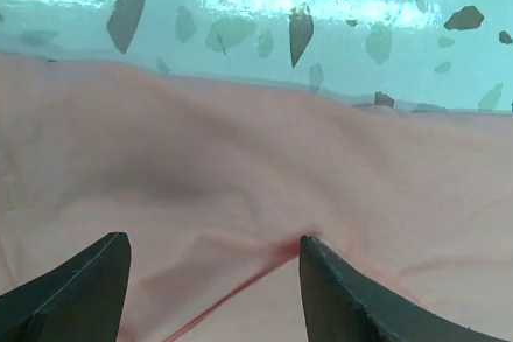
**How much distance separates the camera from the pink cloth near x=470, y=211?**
The pink cloth near x=470, y=211 appears at a camera distance of 0.238 m.

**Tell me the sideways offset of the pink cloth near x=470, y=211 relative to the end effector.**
Seen from the wrist camera, the pink cloth near x=470, y=211 is offset from the fingertips by 0.131 m to the right.

